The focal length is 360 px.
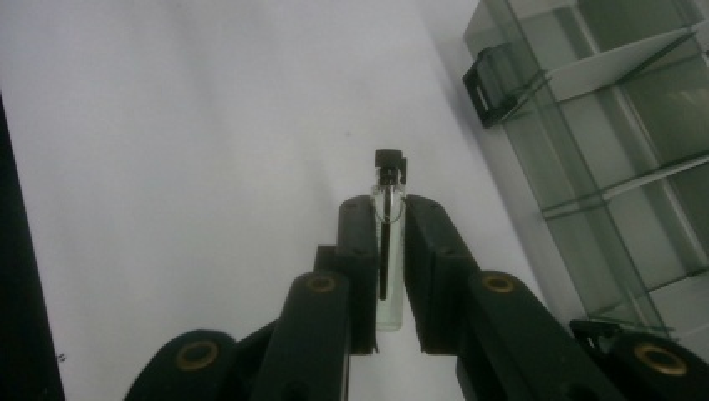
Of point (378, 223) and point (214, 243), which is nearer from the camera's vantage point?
point (378, 223)

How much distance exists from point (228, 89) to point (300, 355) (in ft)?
0.490

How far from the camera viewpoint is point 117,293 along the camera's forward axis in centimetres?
15.3

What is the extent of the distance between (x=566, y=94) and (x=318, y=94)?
113 millimetres

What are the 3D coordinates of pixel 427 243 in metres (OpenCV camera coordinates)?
(0.015, 0.009, 0.075)

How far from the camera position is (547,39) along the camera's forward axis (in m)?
0.180

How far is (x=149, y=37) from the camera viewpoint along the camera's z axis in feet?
0.569

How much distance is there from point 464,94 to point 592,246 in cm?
8.7

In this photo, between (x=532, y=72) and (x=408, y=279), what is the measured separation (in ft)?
0.316

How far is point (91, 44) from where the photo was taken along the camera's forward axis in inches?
6.76

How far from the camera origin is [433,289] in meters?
0.072

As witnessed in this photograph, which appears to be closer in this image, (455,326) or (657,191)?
(455,326)

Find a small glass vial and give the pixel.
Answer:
(385, 251)

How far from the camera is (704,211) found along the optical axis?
15.7 cm

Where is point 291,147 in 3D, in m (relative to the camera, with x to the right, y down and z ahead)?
(-0.028, -0.024, 0.166)

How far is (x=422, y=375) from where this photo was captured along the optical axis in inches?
5.92

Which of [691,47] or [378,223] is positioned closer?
[378,223]

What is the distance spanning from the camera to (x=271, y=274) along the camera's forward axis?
6.13 inches
